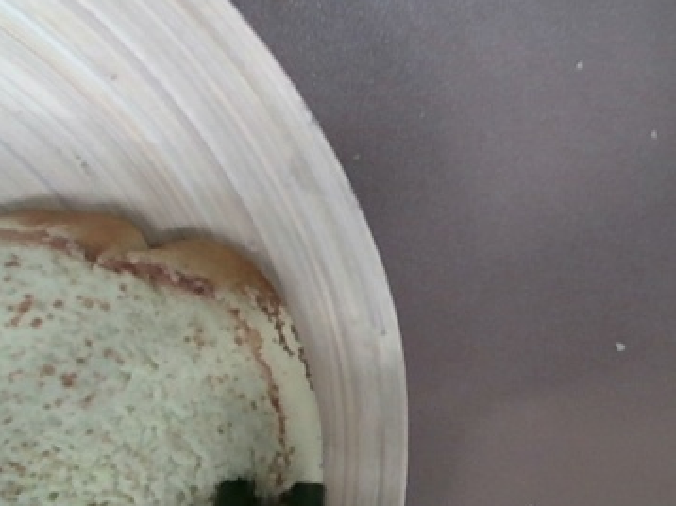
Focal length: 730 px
**Question:** The spot at pixel (565, 404) is how far from the camera (cm)? No need to be exact.
**Answer:** 21 centimeters

**Question:** From this vantage point, how far off is the spot at pixel (669, 461) (cm)? No need to be exact.
**Answer:** 22 centimeters

**Question:** Tell me how far into the scene the spot at pixel (240, 267) sits, measured from the camera. Measure in cm. No need to be exact.
**Answer:** 15 centimeters

**Question:** Note to self: check how much farther the spot at pixel (418, 51) is from the camera than the spot at pixel (125, 463). Measure in cm. No need to be exact.
**Answer:** 3 centimeters

**Question:** Is the spot at pixel (161, 253) nearer to the point the photo was taken from than the spot at pixel (493, 242)? Yes or no?
**Answer:** yes

**Question:** Find the distance between the spot at pixel (493, 242) and the spot at pixel (669, 461). Measure in cm. No need to be exact.
**Answer:** 9 centimeters

